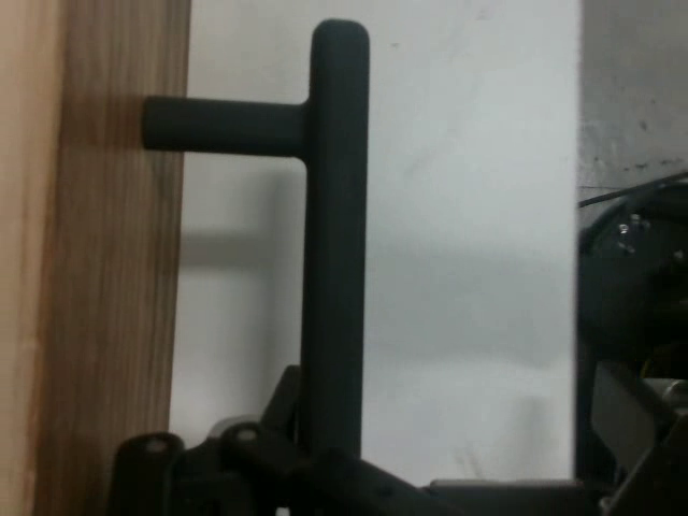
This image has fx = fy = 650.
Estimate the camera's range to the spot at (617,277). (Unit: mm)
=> 645
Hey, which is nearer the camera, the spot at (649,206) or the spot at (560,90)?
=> spot at (560,90)
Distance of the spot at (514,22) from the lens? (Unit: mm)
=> 243
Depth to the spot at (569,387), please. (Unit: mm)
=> 233
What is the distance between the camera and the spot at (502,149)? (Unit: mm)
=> 238
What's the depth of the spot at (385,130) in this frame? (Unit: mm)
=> 237
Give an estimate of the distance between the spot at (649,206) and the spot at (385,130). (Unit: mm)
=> 504
